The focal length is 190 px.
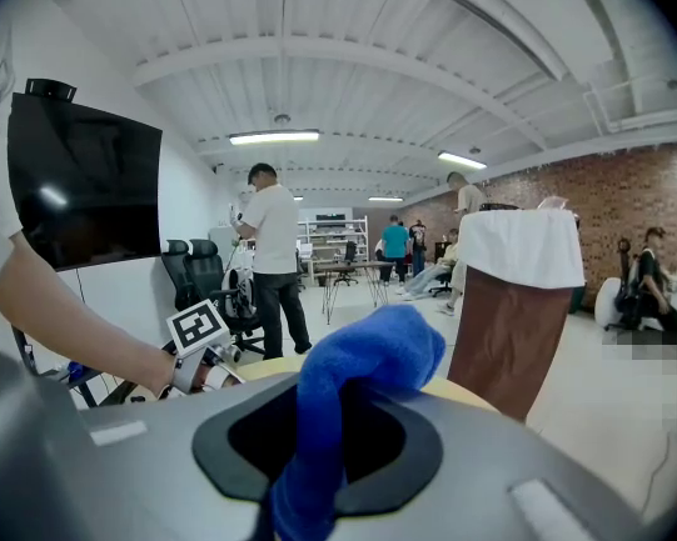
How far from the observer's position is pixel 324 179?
14.301 ft

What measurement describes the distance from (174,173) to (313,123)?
2.104 m

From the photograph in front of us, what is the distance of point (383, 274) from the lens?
4.288 meters

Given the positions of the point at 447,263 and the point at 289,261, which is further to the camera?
the point at 447,263

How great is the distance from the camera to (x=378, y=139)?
3.040 m

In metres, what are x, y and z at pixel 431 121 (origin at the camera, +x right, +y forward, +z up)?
(1.478, 2.417, 2.338)

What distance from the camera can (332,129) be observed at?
8.813 ft

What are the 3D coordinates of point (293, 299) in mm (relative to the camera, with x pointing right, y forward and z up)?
(-351, 1430, -224)

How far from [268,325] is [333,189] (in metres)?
4.283

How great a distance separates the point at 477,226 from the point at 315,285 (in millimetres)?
4207

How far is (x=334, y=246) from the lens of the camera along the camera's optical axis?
15.963ft

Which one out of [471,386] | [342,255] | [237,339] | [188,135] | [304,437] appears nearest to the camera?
[304,437]

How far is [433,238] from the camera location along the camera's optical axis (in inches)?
198.83

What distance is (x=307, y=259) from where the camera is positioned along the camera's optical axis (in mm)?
4825

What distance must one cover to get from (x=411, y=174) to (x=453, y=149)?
4.656ft

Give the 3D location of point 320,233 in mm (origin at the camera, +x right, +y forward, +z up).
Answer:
(-436, 4725, 956)

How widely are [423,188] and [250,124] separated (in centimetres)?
434.2

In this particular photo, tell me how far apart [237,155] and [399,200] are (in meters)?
4.148

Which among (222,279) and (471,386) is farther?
(222,279)

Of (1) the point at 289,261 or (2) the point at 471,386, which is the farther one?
(1) the point at 289,261

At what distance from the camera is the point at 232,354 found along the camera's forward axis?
0.216 m

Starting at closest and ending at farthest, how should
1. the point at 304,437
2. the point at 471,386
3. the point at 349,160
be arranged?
the point at 304,437 → the point at 471,386 → the point at 349,160

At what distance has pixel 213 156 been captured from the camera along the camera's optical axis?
2806 millimetres
